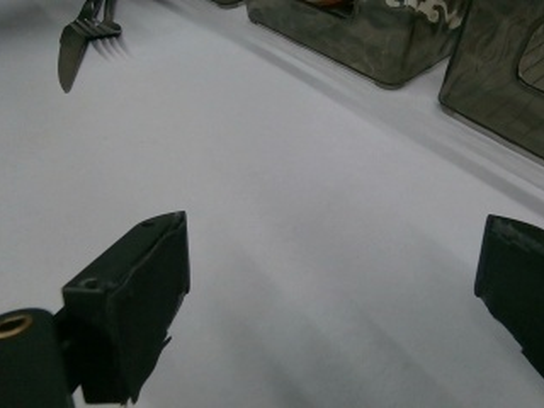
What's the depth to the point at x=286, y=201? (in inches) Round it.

7 inches.

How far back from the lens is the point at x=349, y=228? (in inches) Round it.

6 inches.

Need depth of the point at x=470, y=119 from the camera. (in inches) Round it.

7 inches.

